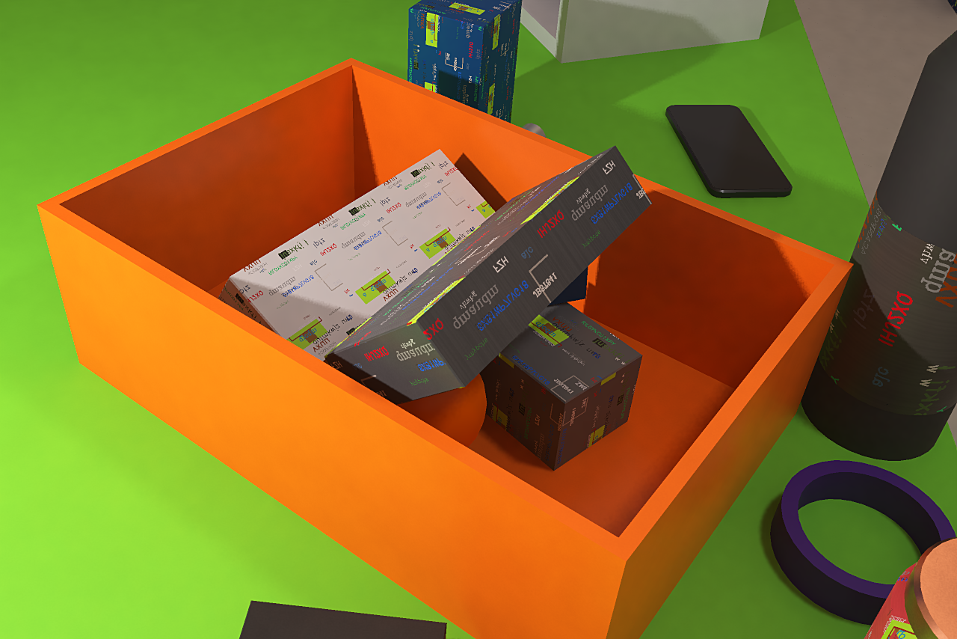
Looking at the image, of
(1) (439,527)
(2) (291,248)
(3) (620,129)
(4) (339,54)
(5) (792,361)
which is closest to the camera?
(1) (439,527)

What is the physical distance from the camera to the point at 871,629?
1.422 feet

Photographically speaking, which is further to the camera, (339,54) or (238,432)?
(339,54)

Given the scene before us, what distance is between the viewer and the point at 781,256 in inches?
22.35

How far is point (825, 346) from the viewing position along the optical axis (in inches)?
23.65

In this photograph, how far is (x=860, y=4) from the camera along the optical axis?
3.03m

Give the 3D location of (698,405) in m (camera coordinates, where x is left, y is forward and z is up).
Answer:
(-0.141, 0.624, -0.055)

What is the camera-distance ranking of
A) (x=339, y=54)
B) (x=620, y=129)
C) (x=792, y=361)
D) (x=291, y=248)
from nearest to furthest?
(x=792, y=361) → (x=291, y=248) → (x=620, y=129) → (x=339, y=54)

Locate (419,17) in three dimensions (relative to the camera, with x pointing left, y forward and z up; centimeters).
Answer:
(4.7, 77.2, 23.9)

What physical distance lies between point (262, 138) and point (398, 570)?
31.5 cm

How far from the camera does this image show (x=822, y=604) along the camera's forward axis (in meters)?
0.52

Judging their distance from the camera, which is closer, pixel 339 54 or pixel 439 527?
pixel 439 527

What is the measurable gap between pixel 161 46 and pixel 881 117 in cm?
200.1

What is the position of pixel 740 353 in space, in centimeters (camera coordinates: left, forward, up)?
(-16.7, 62.1, -2.2)

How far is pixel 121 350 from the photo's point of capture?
22.59 inches

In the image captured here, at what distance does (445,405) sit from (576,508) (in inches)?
3.95

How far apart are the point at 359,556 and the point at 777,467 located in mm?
257

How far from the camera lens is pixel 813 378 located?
0.62 m

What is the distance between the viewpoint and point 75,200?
0.56 metres

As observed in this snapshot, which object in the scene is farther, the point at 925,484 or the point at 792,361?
the point at 925,484

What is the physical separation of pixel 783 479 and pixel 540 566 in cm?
22.5

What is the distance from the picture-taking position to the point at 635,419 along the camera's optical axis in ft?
2.00

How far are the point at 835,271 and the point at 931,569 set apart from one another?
0.634 feet
